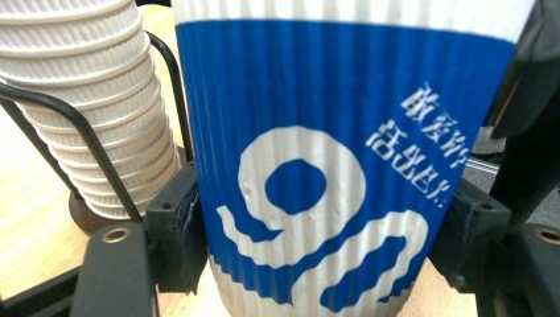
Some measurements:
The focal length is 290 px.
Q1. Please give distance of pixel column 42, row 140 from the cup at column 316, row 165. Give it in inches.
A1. Somewhere around 7.7 in.

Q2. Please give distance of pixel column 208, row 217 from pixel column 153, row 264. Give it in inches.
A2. Somewhere around 0.6 in.

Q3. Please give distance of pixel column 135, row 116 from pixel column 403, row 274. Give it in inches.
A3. Somewhere around 6.5 in.

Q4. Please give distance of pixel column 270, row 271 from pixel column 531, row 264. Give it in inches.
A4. Somewhere around 2.1 in.

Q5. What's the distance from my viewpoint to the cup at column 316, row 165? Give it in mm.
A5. Depth: 50 mm.

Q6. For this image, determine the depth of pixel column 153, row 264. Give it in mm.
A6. About 67 mm from the camera.

